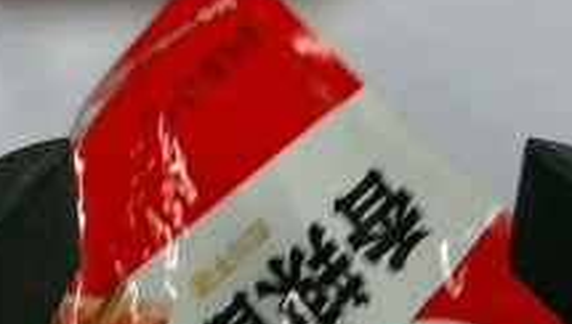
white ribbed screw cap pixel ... No white ribbed screw cap in this image
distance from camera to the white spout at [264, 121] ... Not in the image
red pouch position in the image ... [283, 280]
